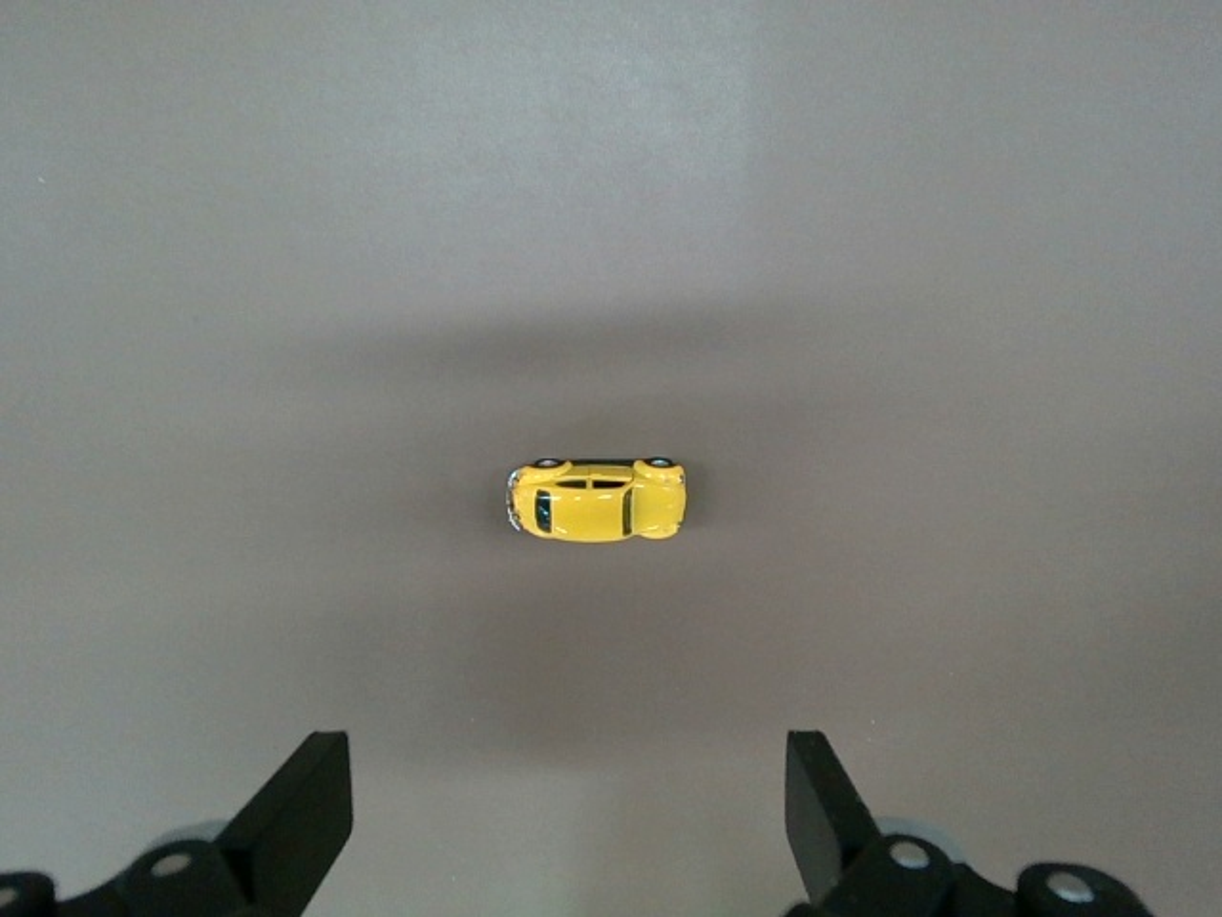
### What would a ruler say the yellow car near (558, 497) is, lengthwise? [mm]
107 millimeters

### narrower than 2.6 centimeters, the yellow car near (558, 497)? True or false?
false

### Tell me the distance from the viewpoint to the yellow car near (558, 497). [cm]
42.8 centimeters

